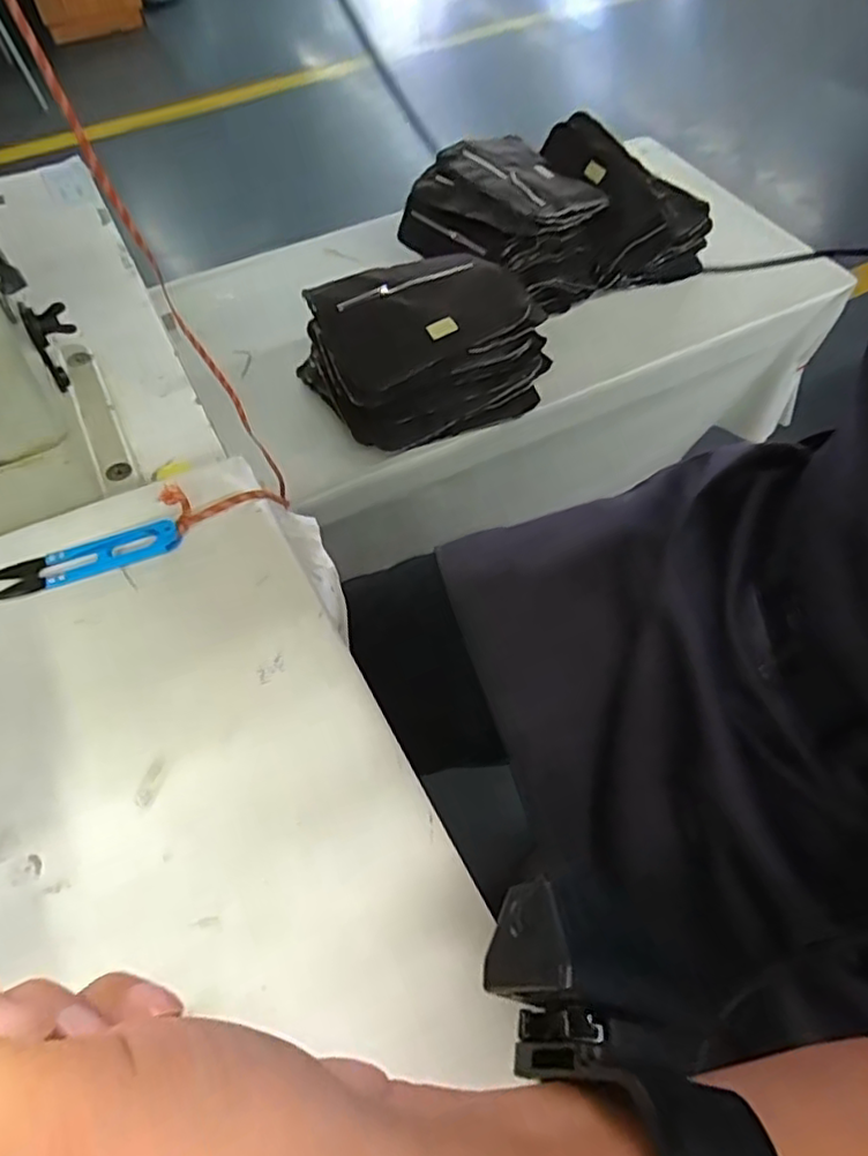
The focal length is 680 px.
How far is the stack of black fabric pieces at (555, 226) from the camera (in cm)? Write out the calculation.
Edge pixels: (399, 222), (712, 220)
True span ≈ 38.9 cm
Apparent span = √((712 - 399)² + (222 - 220)²) = 313 px
Depth = focal length × true span / apparent span = 680 × 38.9 / 313 = 84.5 cm
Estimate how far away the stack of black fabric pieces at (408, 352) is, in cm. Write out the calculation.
Edge pixels: (297, 369), (550, 368)
True span ≈ 26.7 cm
Apparent span = √((550 - 297)² + (369 - 368)²) = 253 px
Depth = focal length × true span / apparent span = 680 × 26.7 / 253 = 71.8 cm
